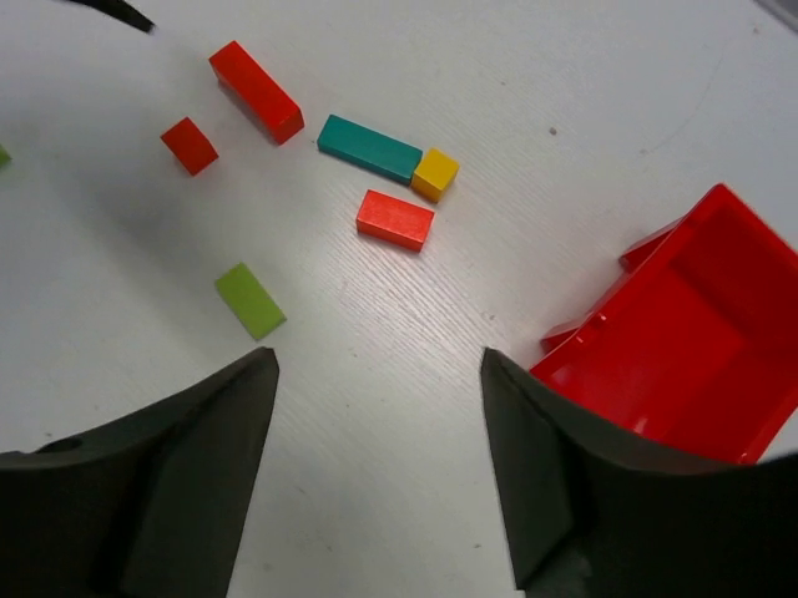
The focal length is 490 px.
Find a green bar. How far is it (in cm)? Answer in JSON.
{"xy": [249, 300], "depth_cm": 33.7}
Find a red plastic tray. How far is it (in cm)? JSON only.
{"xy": [680, 338], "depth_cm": 35.5}
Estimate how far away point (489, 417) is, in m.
0.144
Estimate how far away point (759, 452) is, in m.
0.268
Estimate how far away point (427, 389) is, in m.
0.342
